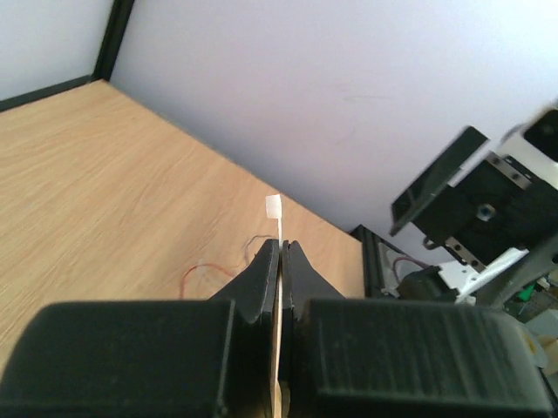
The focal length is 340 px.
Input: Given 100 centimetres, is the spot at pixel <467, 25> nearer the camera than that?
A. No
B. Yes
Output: B
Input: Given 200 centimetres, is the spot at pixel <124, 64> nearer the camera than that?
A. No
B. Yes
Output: B
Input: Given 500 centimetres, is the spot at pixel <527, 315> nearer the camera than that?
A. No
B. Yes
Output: B
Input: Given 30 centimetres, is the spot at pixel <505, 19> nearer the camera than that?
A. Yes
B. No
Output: B
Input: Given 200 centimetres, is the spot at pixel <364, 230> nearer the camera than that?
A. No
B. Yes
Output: B
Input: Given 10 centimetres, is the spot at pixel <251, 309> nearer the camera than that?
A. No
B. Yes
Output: B
